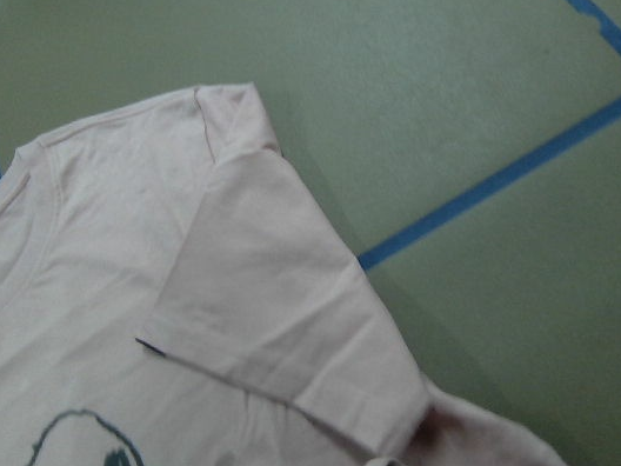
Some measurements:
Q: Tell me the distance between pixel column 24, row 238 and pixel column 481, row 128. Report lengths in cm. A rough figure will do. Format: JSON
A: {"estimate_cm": 32}
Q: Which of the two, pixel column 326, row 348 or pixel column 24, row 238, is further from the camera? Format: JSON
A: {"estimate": "pixel column 24, row 238"}
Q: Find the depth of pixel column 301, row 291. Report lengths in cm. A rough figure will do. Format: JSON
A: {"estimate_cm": 30}
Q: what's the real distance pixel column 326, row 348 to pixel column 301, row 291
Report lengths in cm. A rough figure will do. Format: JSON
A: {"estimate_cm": 4}
